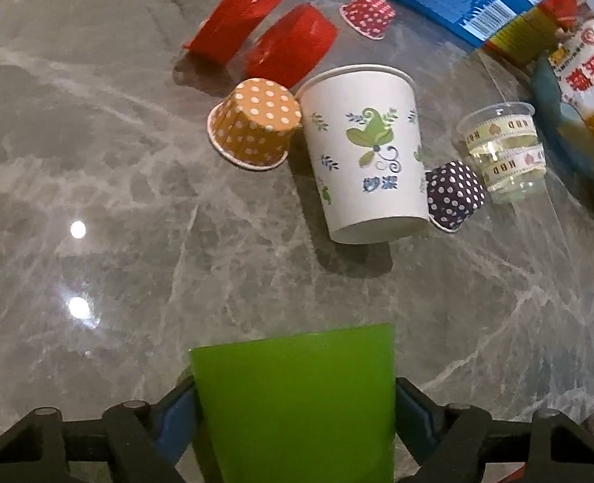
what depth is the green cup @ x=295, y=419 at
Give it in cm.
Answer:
About 11.6 cm from the camera.
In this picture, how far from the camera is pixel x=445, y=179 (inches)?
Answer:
Its depth is about 10.2 in.
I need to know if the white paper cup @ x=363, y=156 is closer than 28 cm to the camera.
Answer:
yes
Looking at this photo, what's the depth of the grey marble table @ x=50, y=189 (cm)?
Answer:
That's 15.5 cm.
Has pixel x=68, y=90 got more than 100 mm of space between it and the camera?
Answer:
yes
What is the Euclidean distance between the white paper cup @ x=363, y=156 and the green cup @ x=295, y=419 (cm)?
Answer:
It comes to 12.0 cm.
